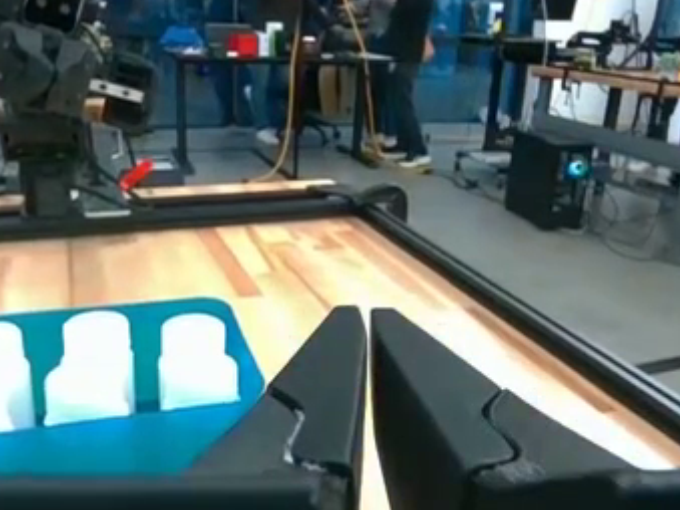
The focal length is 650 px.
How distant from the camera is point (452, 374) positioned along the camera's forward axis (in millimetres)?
80

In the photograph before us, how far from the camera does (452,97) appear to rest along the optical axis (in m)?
5.839

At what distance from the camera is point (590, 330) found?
255.1 centimetres

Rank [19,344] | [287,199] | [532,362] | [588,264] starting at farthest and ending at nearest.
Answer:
[588,264] > [287,199] > [532,362] > [19,344]

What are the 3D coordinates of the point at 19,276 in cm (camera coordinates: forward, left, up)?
(60.2, 30.1, -2.0)

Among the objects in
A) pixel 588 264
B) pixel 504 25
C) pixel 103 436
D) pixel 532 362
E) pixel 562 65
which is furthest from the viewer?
pixel 504 25

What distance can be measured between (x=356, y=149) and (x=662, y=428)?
4.770m

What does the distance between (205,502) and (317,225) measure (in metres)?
0.755

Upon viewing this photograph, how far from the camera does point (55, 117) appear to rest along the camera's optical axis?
0.661m

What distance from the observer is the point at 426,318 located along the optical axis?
0.566 meters

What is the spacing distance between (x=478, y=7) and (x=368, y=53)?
1.144 meters

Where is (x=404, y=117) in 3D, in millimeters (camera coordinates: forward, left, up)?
(4879, -473, 1028)

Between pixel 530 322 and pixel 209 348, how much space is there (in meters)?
0.287

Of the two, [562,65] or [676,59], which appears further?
[562,65]

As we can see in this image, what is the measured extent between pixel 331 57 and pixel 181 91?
3.541 feet

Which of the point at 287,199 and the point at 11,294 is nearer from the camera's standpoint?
the point at 11,294

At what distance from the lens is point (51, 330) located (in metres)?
0.367

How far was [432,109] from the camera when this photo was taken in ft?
19.206

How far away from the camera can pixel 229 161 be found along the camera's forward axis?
15.399 ft

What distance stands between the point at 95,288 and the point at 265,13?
433.0 centimetres

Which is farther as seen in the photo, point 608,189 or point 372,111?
point 372,111

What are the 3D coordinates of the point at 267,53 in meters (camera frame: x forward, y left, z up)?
(4.315, 0.486, 1.348)

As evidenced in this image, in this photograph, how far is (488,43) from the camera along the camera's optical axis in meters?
4.446
